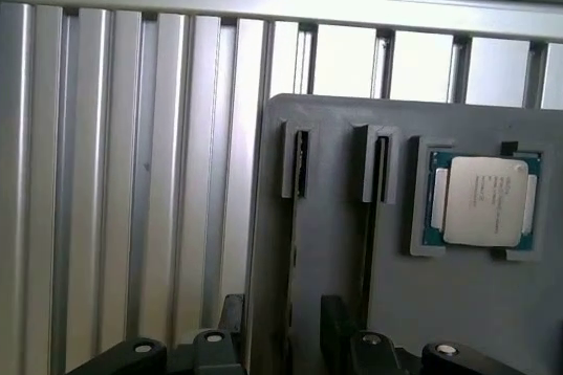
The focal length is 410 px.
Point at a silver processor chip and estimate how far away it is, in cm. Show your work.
Location: (486, 194)
Edges: (481, 245), (490, 158)
Size in pixels = sqrt((490 - 481)^2 + (245 - 158)^2) = 87 px
Actual size ≈ 4.2 cm
Depth = focal length * actual size / size in pixels = 410 * 4.2 / 87 = 19.8 cm
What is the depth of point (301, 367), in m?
0.212
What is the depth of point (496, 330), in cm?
21.2
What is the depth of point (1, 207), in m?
0.215
